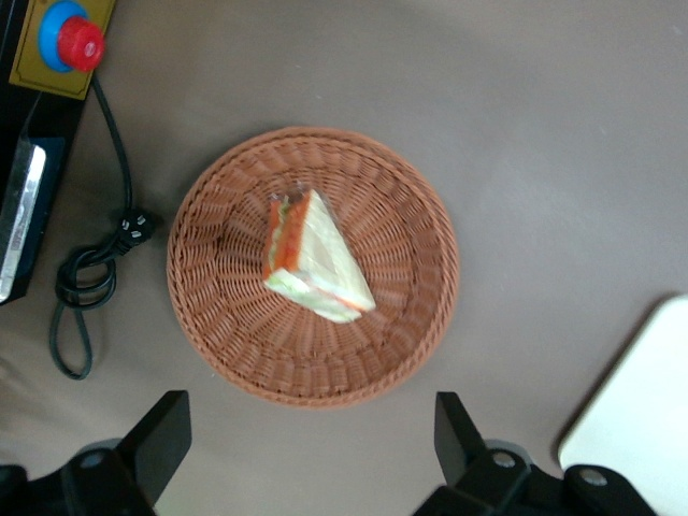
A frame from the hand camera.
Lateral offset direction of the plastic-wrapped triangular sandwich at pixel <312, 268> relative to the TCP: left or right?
Left

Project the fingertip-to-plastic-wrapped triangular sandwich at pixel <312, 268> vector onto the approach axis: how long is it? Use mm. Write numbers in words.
One hundred eighty-eight millimetres

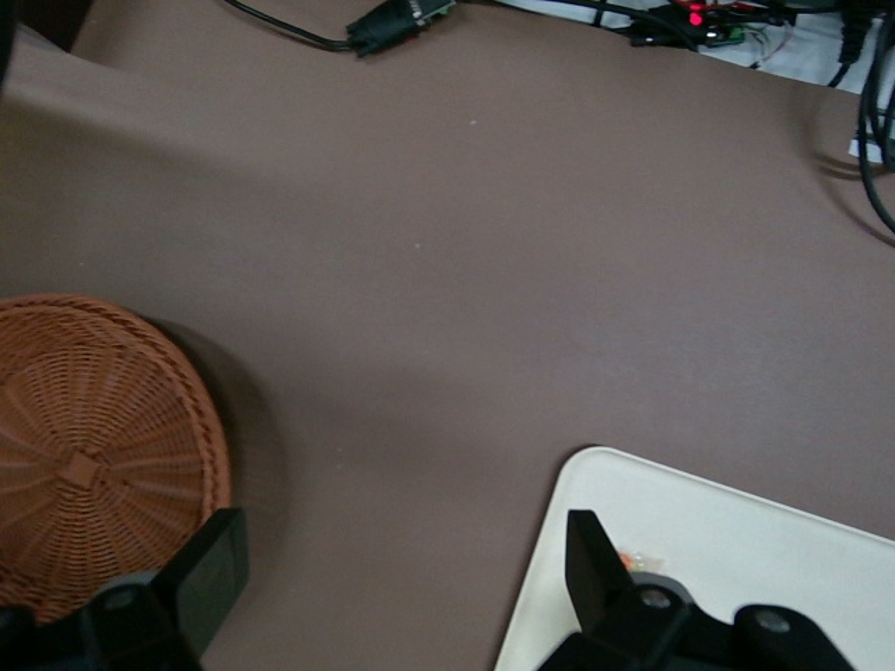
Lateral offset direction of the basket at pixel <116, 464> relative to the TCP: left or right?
Left

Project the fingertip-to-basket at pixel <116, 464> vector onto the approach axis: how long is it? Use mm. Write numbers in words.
Two hundred seventy-eight millimetres

